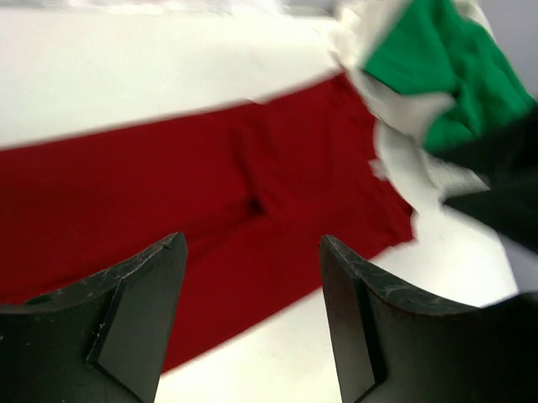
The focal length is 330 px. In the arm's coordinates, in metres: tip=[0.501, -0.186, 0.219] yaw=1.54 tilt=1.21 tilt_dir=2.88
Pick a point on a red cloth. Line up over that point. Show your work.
Red cloth: pixel (255, 180)
Where the gripper would land: (151, 266)
Error right in the picture ≈ 0.106 m
Error up in the picture ≈ 0.102 m
Picture right, in the arm's axes = (cos(yaw), sin(yaw)) = (cos(1.54), sin(1.54)) = (0.031, 1.000)
Picture up, in the arm's axes = (-sin(yaw), cos(yaw)) = (-1.000, 0.031)
Move = error right · picture right + error up · picture up = 0.106 · (0.031, 1.000) + 0.102 · (-1.000, 0.031) = (-0.099, 0.109) m
Target = tip + move = (0.501, -0.186) + (-0.099, 0.109) = (0.402, -0.077) m
Length of the move = √((-0.099)² + 0.109²) = 0.147 m
Lined up to begin with (within 0.02 m)? 0.147 ≥ 0.02, so no
